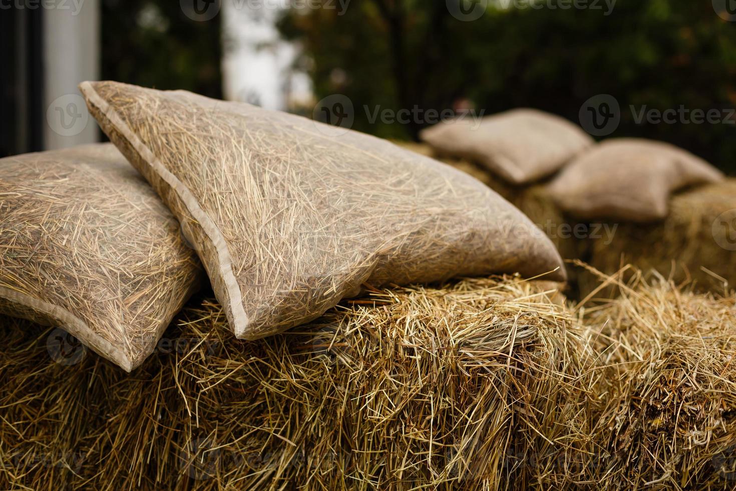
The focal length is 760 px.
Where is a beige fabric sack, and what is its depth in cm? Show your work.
Location: (308, 207)
Edges: (91, 111), (562, 277)
Apparent size = sqrt((562 - 91)**2 + (277 - 111)**2) = 499 px
Physical size ~ 58.0 cm
Distance from the camera = focal length * physical size / apparent size = 760 * 58.0 / 499 = 88.3 cm
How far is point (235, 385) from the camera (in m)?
0.856
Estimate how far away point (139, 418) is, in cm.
86.9
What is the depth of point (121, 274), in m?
0.825
